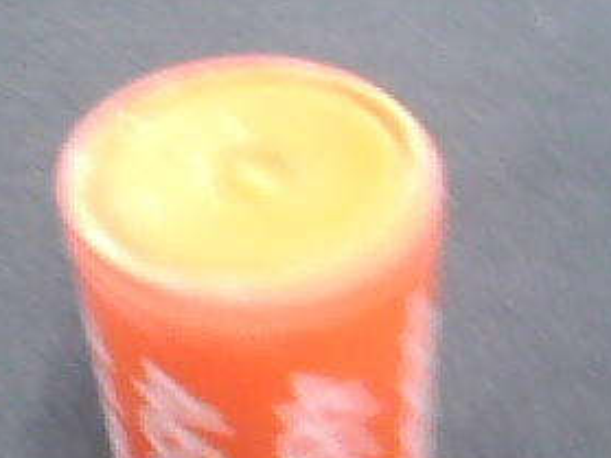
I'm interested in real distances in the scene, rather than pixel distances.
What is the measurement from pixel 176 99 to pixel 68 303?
9.1 cm

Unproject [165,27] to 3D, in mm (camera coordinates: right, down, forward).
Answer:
(-39, -56, 293)

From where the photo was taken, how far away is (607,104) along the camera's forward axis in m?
0.272

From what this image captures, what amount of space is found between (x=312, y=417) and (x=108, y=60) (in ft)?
0.586

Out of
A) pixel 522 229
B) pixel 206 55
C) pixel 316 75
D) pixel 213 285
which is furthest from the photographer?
pixel 206 55

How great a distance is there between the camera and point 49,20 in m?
0.293

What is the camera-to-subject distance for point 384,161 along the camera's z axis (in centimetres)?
12.6

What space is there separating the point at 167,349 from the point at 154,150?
0.99 inches

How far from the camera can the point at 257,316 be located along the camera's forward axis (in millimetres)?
112

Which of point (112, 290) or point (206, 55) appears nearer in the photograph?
point (112, 290)

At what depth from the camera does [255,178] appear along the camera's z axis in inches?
4.89

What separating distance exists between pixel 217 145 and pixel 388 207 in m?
0.023

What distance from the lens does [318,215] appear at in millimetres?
120

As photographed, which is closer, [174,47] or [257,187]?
[257,187]

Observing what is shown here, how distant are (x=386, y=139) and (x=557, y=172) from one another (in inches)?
5.16

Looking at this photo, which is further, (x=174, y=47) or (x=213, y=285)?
(x=174, y=47)

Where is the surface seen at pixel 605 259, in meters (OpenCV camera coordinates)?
(0.064, 0.006, 0.231)

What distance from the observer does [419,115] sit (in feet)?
0.871

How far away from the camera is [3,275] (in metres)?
0.221

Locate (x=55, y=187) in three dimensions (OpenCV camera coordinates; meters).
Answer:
(-0.057, -0.010, 0.244)

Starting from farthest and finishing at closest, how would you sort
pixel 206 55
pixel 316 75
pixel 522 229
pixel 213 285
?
pixel 206 55 > pixel 522 229 > pixel 316 75 > pixel 213 285

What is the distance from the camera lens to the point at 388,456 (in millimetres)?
137

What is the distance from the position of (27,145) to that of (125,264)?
0.148 meters
